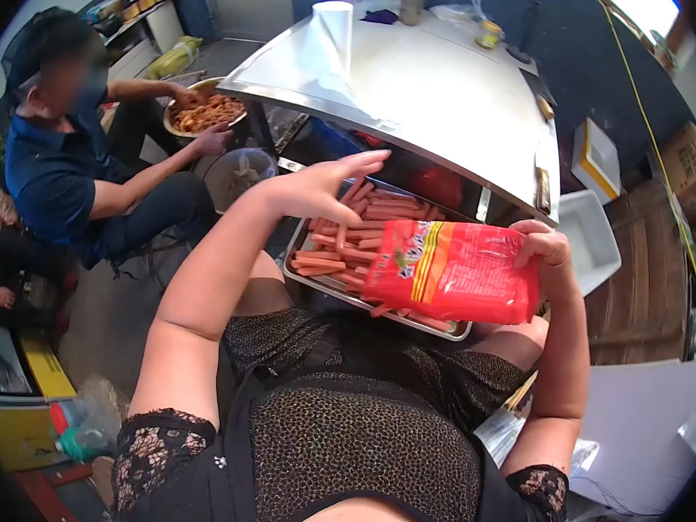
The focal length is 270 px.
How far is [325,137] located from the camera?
930 millimetres

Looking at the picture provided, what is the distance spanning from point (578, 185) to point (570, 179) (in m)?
0.054

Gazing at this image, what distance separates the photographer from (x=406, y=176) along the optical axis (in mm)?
840

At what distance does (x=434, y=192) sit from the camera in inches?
32.79

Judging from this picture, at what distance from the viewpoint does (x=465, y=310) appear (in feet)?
0.997

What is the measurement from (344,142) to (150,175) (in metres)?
0.641

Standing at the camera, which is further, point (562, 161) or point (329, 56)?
point (562, 161)

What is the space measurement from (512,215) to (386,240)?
0.614m

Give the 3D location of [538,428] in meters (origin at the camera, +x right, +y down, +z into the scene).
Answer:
(0.276, 0.247, 0.257)

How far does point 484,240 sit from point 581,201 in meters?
0.686

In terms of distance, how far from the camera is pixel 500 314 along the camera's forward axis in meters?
0.266

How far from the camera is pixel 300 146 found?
1.063 metres

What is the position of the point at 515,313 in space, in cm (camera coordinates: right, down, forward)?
(18.6, 6.0, 25.3)

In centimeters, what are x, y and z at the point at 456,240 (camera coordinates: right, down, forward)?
(15.3, -2.8, 35.6)

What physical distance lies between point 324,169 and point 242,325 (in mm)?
286

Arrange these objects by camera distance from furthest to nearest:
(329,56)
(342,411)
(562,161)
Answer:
1. (562,161)
2. (329,56)
3. (342,411)

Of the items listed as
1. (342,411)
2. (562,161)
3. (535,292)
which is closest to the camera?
(342,411)

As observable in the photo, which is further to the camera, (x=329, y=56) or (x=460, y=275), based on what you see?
(x=329, y=56)

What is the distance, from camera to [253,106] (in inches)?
24.95

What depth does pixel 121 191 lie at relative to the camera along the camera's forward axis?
445mm

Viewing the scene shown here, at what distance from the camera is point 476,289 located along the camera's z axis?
303mm

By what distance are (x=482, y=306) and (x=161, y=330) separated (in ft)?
1.202

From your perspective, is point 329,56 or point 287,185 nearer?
point 287,185
